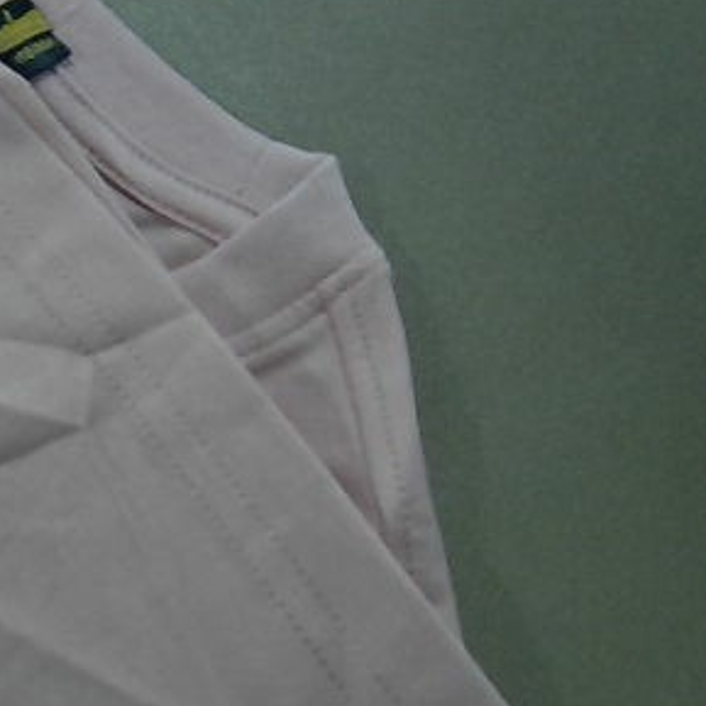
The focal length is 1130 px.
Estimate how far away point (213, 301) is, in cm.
20.1
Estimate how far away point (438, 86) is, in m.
0.214
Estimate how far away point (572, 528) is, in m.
0.189
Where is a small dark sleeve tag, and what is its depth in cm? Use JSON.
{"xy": [23, 42], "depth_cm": 21.7}
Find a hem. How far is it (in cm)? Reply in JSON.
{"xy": [377, 636], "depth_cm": 18.2}
